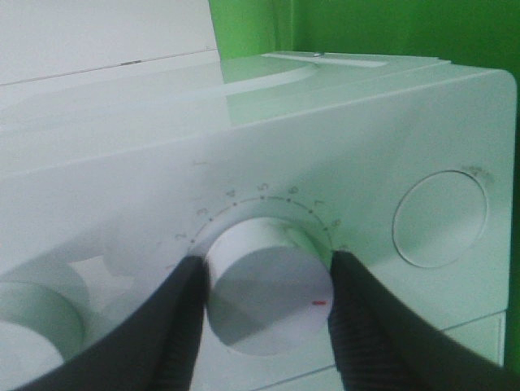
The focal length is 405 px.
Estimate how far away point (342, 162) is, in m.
0.117
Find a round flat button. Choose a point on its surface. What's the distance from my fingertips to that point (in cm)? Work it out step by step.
Where the fingertips would meet: at (261, 287), depth ≈ 12.0 cm
Round flat button: at (438, 219), depth ≈ 13.1 cm
Ahead = object depth - fingertip depth = 13.1 - 12.0 = 1.1 cm
Right of the fingertips ≈ 5.7 cm
Down from the fingertips ≈ -1.9 cm
Straight-line distance = √(ahead² + right² + down²) = √(1.1² + 5.7² + (-1.9)²) = 6.1 cm
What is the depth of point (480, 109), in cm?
12.3
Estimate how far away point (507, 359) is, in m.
0.166
